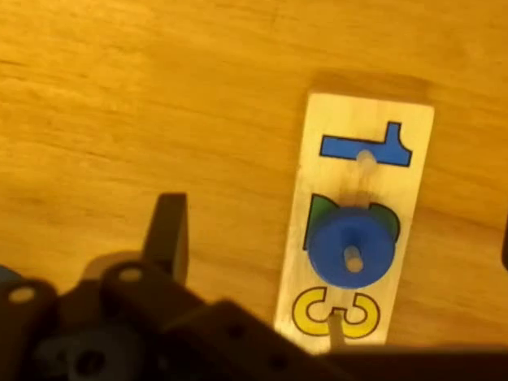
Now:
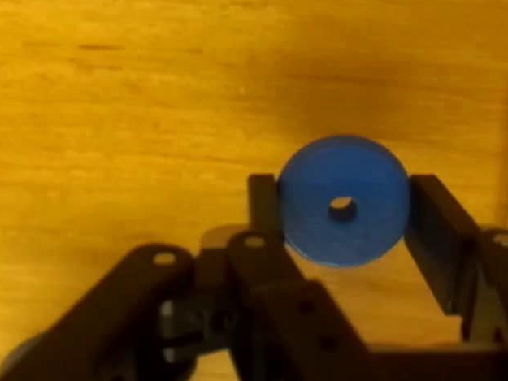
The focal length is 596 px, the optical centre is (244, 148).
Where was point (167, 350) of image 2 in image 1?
on the gripper
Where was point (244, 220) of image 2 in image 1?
[107, 199]
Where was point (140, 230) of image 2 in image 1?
[31, 196]
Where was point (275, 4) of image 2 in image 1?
[142, 51]
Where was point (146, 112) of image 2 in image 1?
[43, 113]
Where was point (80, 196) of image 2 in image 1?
out of view
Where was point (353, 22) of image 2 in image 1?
[195, 71]
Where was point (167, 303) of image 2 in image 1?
on the gripper
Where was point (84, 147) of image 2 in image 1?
out of view
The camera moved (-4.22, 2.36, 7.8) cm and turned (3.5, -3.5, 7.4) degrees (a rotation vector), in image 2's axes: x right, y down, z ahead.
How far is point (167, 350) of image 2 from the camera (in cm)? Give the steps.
Same point in image 1: it moves with the camera, so can't triangulate
Depth ≈ 11.5 cm
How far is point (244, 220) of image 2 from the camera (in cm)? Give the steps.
Same point in image 1: (107, 199)
Lens distortion: small
Corrected for the turn = (107, 199) rotated by (-3.5, 3.5, -7.4) degrees = (154, 250)
Parallax in x = 154 − 244 = -90 px
Pixels from centre = 154 − 244 = -90 px
Depth = (focal length × move right − pixels from centre × move ahead) / parallax = (596 × (-4.22) − (-90) × 7.8) / (-90) = (-2515.12 − (-702)) / (-90) = -1813.12 / (-90) = 20.1 cm
